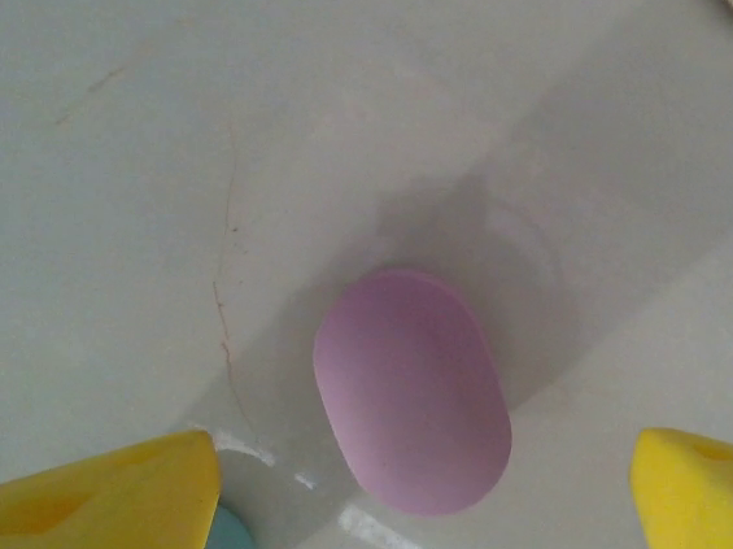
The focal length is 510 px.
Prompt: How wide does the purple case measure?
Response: 4.1 centimeters

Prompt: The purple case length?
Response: 5.8 centimeters

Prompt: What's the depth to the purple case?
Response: 11.4 centimeters

